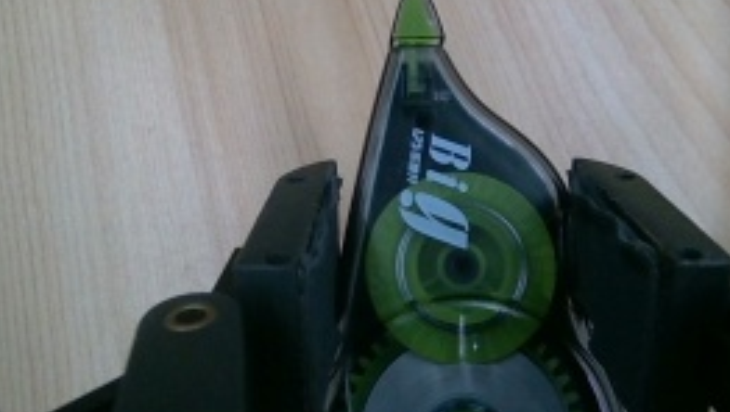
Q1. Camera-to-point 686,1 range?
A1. ~17.2 centimetres

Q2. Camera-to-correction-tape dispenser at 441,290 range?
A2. ~8.4 centimetres

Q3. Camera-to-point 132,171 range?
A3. ~16.4 centimetres

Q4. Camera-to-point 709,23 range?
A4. ~17.0 centimetres

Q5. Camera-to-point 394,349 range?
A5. ~8.3 centimetres

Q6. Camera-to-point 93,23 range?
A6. ~17.7 centimetres

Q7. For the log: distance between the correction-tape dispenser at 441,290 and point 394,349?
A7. ~1.0 centimetres

